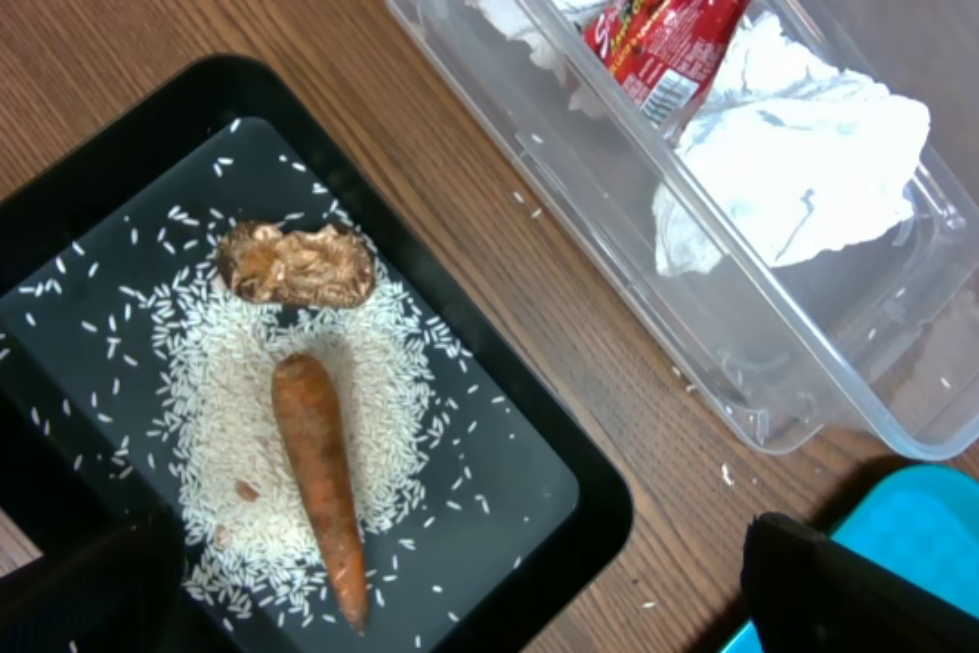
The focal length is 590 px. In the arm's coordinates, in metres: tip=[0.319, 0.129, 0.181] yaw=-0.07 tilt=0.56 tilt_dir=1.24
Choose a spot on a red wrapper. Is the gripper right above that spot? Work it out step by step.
Red wrapper: at (659, 38)
Where the gripper would land: (399, 433)
Gap right in the picture ≈ 0.118 m
Gap up in the picture ≈ 0.190 m
Picture right, in the arm's axes = (cos(yaw), sin(yaw)) = (cos(-0.07), sin(-0.07)) = (0.998, -0.070)
Picture up, in the arm's axes = (-sin(yaw), cos(yaw)) = (0.070, 0.998)
Move = gap right × picture right + gap up × picture up = 0.118 × (0.998, -0.070) + 0.190 × (0.070, 0.998) = (0.131, 0.181) m
Goal = tip + move = (0.319, 0.129) + (0.131, 0.181) = (0.450, 0.310) m
Distance to move = √(0.131² + 0.181²) = 0.223 m
Lined up (within 0.02 m)? 0.223 ≥ 0.02, so no
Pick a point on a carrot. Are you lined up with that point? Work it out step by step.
Carrot: at (305, 396)
Where the gripper would land: (399, 433)
Gap right in the picture ≈ -0.040 m
Gap up in the picture ≈ 0.018 m
Picture right, in the arm's axes = (cos(yaw), sin(yaw)) = (cos(-0.07), sin(-0.07)) = (0.998, -0.070)
Picture up, in the arm's axes = (-sin(yaw), cos(yaw)) = (0.070, 0.998)
Move = gap right × picture right + gap up × picture up = -0.040 × (0.998, -0.070) + 0.018 × (0.070, 0.998) = (-0.039, 0.021) m
Goal = tip + move = (0.319, 0.129) + (-0.039, 0.021) = (0.280, 0.150) m
Distance to move = √((-0.039)² + 0.021²) = 0.044 m
Lined up (within 0.02 m)? 0.044 ≥ 0.02, so no
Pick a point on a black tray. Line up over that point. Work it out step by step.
Black tray: at (67, 209)
Where the gripper would land: (399, 433)
Gap right in the picture ≈ -0.142 m
Gap up in the picture ≈ 0.095 m
Picture right, in the arm's axes = (cos(yaw), sin(yaw)) = (cos(-0.07), sin(-0.07)) = (0.998, -0.070)
Picture up, in the arm's axes = (-sin(yaw), cos(yaw)) = (0.070, 0.998)
Move = gap right × picture right + gap up × picture up = -0.142 × (0.998, -0.070) + 0.095 × (0.070, 0.998) = (-0.135, 0.105) m
Goal = tip + move = (0.319, 0.129) + (-0.135, 0.105) = (0.184, 0.234) m
Distance to move = √((-0.135)² + 0.105²) = 0.171 m
Lined up already (within 0.02 m)? 0.171 ≥ 0.02, so no
